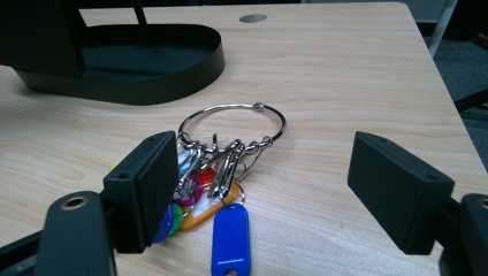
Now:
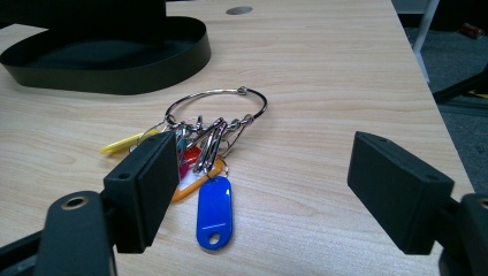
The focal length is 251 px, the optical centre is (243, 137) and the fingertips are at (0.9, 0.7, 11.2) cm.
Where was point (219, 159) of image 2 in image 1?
[235, 184]
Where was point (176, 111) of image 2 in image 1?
[189, 126]
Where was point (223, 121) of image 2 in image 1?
[241, 143]
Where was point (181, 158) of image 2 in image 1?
[195, 180]
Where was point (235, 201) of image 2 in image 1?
[252, 233]
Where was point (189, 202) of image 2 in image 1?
[203, 231]
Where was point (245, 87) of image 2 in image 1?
[262, 104]
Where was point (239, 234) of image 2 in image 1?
[258, 271]
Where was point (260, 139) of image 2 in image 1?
[278, 162]
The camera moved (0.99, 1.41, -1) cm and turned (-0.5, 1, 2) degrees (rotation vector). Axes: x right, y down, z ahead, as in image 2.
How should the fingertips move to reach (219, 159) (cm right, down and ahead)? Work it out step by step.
Match in image 1: (235, 184)
Lens distortion: small
With the camera's turn undone = (235, 184) rotated by (0.5, -1, -2) degrees = (232, 182)
Parallax in y = 182 - 159 = 23 px
Pixels from centre = 182 - 137 = 45 px
Depth = (focal length × move down - pixels from centre × move ahead) / parallax = (251 × 1.41 - 45 × (-1)) / 23 = (353.91 - (-45)) / 23 = 398.91 / 23 = 17.3 cm
Right of the camera = (x - centre x) × depth / focal length = (219 - 243) × 17.3 / 251 = -1.7 cm
Down from the camera = (y - centre y) × depth / focal length = (159 - 137) × 17.3 / 251 = 1.5 cm
From the fingertips = (right, down, depth) - fingertips = (-1.7, 1.5, 17.3) - (0.9, 0.7, 11.2) = (-2.6, 0.8, 6.1) cm
If I closed now, would that point be between the fingertips? no
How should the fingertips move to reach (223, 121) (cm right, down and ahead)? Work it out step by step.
Match in image 1: (241, 143)
Lens distortion: small
With the camera's turn undone = (241, 143) rotated by (0.5, -1, -2) degrees = (237, 141)
Parallax in y = 141 - 121 = 20 px
Pixels from centre = 141 - 137 = 4 px
Depth = (focal length × move down - pixels from centre × move ahead) / parallax = (251 × 1.41 - 4 × (-1)) / 20 = (353.91 - (-4)) / 20 = 357.91 / 20 = 17.9 cm
Right of the camera = (x - centre x) × depth / focal length = (223 - 243) × 17.9 / 251 = -1.4 cm
Down from the camera = (y - centre y) × depth / focal length = (121 - 137) × 17.9 / 251 = -1.1 cm
From the fingertips = (right, down, depth) - fingertips = (-1.4, -1.1, 17.9) - (0.9, 0.7, 11.2) = (-2.3, -1.8, 6.7) cm
If I closed now, would that point be between the fingertips? no
